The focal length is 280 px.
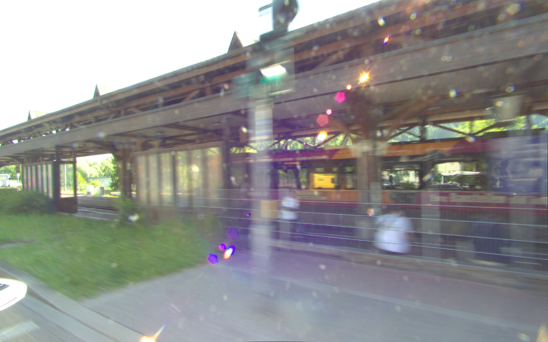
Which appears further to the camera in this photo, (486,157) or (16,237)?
(486,157)

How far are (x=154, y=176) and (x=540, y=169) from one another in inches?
342

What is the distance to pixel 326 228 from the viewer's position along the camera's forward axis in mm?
11360

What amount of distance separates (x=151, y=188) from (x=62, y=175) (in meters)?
7.02

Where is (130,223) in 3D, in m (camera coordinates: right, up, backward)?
(-3.89, -1.23, -7.59)

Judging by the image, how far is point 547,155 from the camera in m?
3.51

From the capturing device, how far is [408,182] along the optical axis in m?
14.8

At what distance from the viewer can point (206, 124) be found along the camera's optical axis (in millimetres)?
7817

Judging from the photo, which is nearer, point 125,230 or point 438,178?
point 125,230

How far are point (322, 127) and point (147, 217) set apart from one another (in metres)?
5.50

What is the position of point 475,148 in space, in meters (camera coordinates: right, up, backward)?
(8.27, 1.08, -11.50)

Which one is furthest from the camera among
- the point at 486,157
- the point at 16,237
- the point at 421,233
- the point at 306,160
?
the point at 306,160

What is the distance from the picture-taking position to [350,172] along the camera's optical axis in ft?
47.7

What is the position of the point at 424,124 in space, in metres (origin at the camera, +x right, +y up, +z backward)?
(9.39, 3.12, -17.55)

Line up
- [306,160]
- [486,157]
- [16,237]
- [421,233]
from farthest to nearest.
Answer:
1. [306,160]
2. [486,157]
3. [421,233]
4. [16,237]

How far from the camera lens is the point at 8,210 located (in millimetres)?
11175

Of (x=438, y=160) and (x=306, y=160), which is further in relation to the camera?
(x=306, y=160)

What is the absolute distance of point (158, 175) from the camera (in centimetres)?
835

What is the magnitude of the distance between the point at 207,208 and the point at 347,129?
12.6ft

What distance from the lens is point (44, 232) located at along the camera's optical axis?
674 centimetres

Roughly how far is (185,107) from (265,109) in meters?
4.42

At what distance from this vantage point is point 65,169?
12.6 metres

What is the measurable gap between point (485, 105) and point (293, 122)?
14.7 feet
